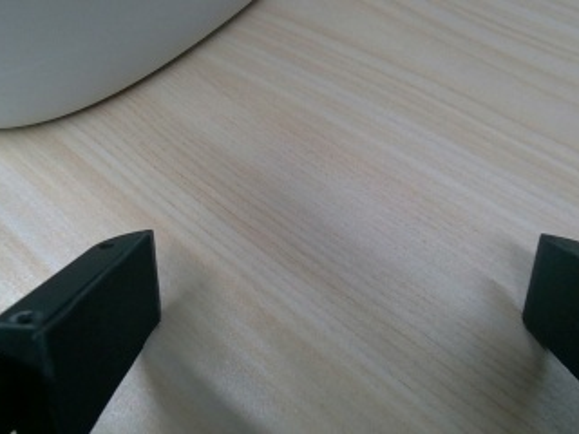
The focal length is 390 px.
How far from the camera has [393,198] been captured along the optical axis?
119 millimetres

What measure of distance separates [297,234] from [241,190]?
0.023 meters

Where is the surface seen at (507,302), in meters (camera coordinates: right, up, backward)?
(0.059, -0.023, -0.103)

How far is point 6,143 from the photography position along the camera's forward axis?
134mm

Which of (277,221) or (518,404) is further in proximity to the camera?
(277,221)

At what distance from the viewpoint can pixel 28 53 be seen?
111mm

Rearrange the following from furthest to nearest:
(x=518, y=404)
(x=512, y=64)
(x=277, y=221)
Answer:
(x=512, y=64), (x=277, y=221), (x=518, y=404)

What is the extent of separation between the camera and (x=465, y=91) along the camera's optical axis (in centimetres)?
13.7

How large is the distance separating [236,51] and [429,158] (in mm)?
83

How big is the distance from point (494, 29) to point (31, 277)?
0.598 ft

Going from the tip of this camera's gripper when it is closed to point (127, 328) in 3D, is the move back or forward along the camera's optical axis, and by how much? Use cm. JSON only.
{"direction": "back", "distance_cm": 3.8}

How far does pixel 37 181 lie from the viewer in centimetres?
12.7

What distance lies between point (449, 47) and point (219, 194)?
10.4cm

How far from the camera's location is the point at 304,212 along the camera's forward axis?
0.387 feet

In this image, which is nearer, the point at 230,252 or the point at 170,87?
the point at 230,252

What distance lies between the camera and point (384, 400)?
3.72 inches

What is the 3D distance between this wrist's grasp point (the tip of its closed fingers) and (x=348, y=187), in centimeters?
1.9

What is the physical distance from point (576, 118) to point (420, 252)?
0.077 m

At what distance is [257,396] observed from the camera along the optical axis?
96mm

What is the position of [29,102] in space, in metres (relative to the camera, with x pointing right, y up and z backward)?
(-0.081, 0.036, -0.124)

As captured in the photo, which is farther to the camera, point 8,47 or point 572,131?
point 572,131

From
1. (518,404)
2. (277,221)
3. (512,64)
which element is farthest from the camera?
(512,64)

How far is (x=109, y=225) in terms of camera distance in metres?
0.119

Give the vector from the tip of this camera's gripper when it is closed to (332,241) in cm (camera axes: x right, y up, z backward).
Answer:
(0.0, -0.1, -0.2)

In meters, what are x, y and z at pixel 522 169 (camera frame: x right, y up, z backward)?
(0.074, 0.015, -0.122)

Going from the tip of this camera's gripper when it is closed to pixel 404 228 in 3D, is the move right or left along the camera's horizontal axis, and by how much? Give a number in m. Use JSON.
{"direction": "right", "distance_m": 0.021}

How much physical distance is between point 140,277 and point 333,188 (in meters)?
0.064
